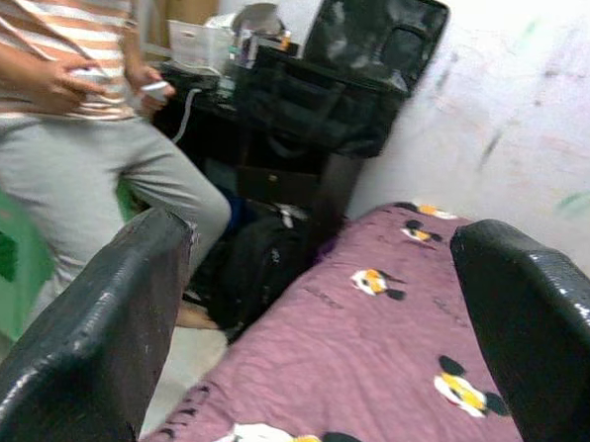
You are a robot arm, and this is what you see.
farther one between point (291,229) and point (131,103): Point (291,229).
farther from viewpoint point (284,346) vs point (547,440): Point (284,346).
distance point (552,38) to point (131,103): 46.1 inches.
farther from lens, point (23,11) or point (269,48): Point (269,48).
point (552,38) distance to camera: 45.4 inches.
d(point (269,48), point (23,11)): 24.4 inches.
